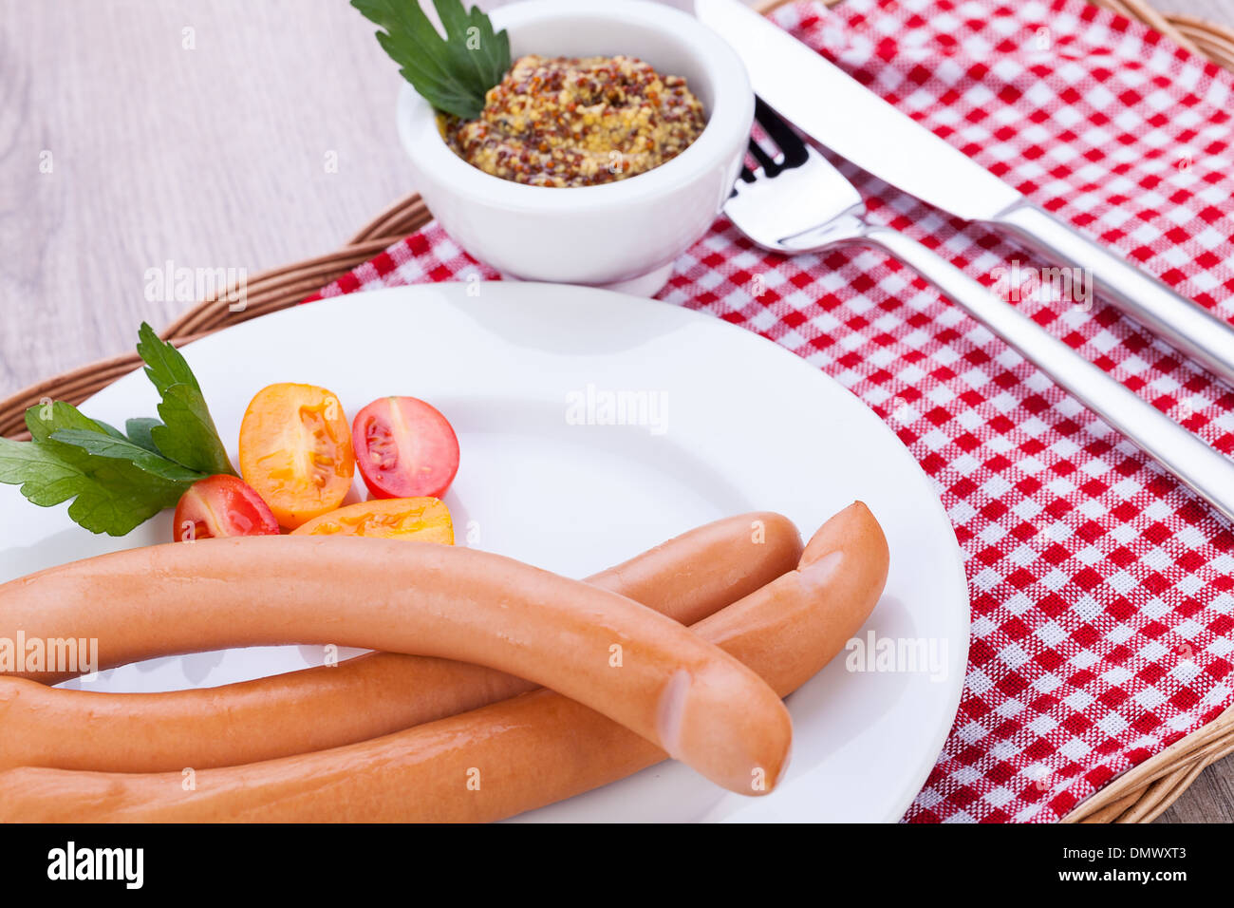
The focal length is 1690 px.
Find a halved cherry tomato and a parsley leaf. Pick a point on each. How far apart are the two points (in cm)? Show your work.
Halved cherry tomato: pixel (386, 520), depth ~ 36.2 cm
Parsley leaf: pixel (126, 454), depth ~ 35.3 cm
Difference in the image plane ~ 5.5 cm
Depth difference = 36.2 - 35.3 = 0.9 cm
Total distance = sqrt(difference in the image plane**2 + depth difference**2) = sqrt(5.5**2 + 0.9**2) = 5.6 cm
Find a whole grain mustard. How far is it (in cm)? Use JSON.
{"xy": [578, 122], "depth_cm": 39.8}
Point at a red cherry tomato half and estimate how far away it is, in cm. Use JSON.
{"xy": [222, 512], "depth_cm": 35.6}
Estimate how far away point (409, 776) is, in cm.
30.4
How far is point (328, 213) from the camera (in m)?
0.51
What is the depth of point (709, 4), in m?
0.47
